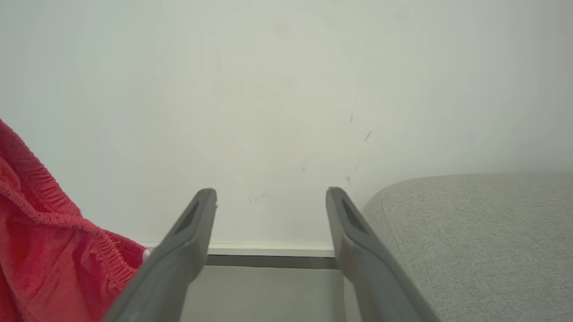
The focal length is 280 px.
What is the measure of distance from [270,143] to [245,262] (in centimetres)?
31.4

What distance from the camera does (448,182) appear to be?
0.370 m

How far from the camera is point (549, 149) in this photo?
1.583 feet

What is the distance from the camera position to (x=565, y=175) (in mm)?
366

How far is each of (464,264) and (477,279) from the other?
0.018m

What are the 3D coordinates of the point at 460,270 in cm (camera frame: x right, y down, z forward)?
(15.6, 9.8, 23.8)

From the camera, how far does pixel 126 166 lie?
22.81 inches

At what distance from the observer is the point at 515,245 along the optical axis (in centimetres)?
24.5

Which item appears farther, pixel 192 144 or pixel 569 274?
pixel 192 144

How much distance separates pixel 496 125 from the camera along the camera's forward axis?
1.563 feet

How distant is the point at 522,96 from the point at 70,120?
826 mm

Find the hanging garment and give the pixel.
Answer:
[14,235]

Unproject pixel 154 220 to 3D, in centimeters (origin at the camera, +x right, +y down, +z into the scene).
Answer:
(-31.4, 14.1, 63.3)

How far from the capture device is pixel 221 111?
1.685 feet

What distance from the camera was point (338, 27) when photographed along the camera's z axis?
44.4 cm

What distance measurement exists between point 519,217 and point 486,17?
30.6 centimetres

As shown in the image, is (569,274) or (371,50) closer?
(569,274)

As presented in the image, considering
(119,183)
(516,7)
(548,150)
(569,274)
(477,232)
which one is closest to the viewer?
(569,274)
